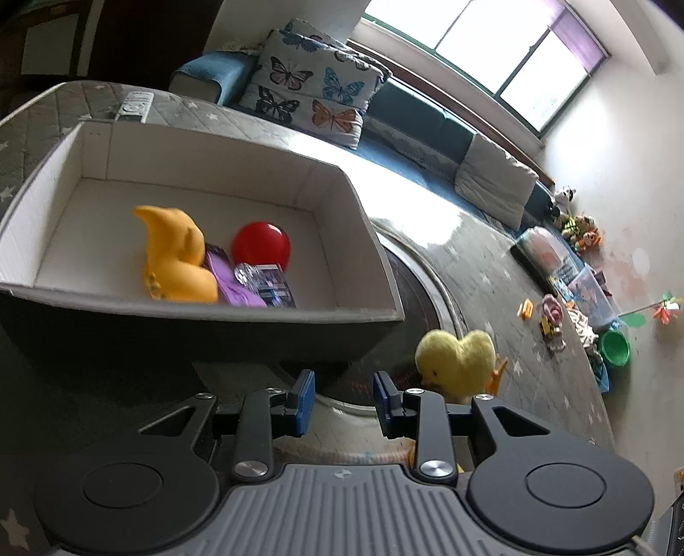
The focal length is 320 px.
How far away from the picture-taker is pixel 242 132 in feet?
1.342

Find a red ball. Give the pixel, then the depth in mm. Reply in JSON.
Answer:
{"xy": [260, 246], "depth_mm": 245}

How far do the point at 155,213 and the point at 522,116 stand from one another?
9.939 feet

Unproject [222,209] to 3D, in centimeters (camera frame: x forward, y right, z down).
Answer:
(28.5, -12.0, -8.8)

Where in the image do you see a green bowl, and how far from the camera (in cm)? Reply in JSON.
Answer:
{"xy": [615, 347], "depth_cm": 139.3}

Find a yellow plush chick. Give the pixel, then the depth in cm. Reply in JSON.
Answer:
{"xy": [455, 362], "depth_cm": 26.7}

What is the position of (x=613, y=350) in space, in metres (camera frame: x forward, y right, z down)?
(1.393, 1.636, 0.311)

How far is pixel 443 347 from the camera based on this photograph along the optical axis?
270mm

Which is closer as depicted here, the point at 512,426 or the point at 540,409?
the point at 512,426

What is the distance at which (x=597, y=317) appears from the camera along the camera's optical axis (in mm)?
1461

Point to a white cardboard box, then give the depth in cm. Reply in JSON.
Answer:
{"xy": [367, 240], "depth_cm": 26.1}

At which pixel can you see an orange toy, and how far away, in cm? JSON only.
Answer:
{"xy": [175, 257], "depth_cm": 18.1}

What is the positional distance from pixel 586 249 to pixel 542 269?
179.5cm

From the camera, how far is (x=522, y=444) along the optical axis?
2.48 inches

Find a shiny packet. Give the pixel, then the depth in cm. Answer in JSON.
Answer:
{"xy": [269, 287], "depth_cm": 22.3}

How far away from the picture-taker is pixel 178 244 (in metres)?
0.185

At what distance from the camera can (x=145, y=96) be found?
1.090 feet

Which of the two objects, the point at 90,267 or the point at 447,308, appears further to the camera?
the point at 447,308

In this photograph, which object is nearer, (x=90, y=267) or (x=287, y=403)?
(x=287, y=403)

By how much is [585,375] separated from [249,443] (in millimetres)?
669

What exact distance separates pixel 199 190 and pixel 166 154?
5.5 centimetres

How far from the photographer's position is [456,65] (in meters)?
1.863

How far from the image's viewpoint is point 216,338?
16.8cm
